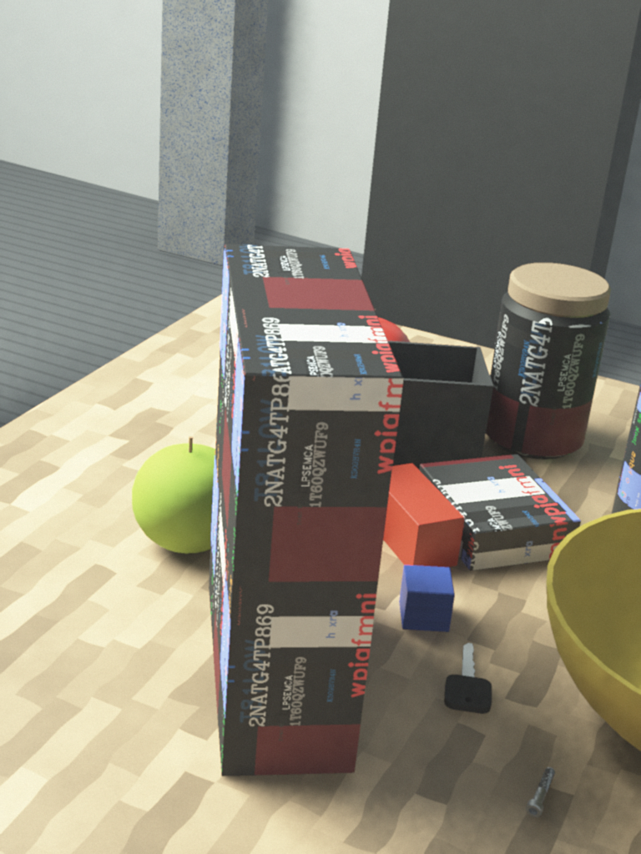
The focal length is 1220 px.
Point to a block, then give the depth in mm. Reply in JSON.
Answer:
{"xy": [426, 598], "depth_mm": 676}

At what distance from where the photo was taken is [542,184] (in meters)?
2.637

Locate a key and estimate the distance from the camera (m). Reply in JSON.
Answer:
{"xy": [467, 688], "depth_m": 0.640}

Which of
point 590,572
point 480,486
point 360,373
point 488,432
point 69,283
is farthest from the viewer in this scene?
point 69,283

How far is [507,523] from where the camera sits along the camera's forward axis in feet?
2.440

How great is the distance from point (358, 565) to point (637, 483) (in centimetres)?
28.0

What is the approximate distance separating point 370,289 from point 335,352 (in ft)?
8.002

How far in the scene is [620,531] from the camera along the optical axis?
0.684m

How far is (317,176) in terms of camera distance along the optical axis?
3.528 metres

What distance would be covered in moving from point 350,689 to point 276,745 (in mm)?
46

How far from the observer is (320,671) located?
0.550 m

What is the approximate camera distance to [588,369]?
2.790 ft

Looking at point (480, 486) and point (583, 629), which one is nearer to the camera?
point (583, 629)

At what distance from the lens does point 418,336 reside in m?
1.066

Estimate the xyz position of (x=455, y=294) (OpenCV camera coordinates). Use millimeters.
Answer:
(314, -308, 2829)

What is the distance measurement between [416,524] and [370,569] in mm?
198

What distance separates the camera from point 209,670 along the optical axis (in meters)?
0.642

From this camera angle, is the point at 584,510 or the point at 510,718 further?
the point at 584,510

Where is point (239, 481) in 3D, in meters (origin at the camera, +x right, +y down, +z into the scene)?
(-0.033, 0.022, 0.499)
